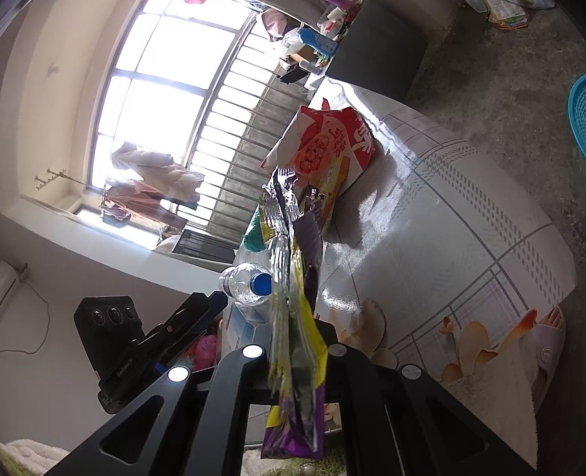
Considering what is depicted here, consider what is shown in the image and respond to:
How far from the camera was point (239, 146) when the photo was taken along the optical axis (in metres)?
2.331

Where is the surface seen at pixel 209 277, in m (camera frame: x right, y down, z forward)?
(-0.593, 0.277, 1.630)

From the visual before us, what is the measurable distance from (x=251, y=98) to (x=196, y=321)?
2.404 m

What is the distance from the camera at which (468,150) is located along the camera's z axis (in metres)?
0.135

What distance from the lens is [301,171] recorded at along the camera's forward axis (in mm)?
350

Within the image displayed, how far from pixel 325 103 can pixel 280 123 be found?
2.137m

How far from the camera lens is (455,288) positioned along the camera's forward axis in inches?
4.11

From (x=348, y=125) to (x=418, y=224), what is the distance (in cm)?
20.2

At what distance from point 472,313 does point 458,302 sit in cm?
1.1

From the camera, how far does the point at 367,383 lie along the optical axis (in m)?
0.062

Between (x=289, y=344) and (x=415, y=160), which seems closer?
(x=289, y=344)

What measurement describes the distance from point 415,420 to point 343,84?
47.5 centimetres

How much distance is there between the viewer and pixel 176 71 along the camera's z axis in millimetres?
1875

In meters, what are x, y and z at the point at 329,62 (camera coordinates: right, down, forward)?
(0.157, -0.765, 0.834)

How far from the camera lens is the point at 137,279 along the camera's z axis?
1.296 metres

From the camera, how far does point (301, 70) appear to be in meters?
1.509

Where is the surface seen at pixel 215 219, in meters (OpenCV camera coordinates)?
(-0.927, -0.230, 2.771)

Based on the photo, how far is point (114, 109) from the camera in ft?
6.189

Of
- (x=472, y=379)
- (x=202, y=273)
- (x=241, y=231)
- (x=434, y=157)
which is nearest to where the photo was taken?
(x=472, y=379)

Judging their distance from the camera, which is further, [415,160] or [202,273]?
[202,273]

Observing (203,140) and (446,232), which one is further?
(203,140)

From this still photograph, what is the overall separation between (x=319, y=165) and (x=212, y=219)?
2640 millimetres

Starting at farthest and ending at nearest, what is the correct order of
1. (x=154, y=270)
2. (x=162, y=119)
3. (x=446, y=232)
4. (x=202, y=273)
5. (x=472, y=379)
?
(x=162, y=119) → (x=202, y=273) → (x=154, y=270) → (x=446, y=232) → (x=472, y=379)
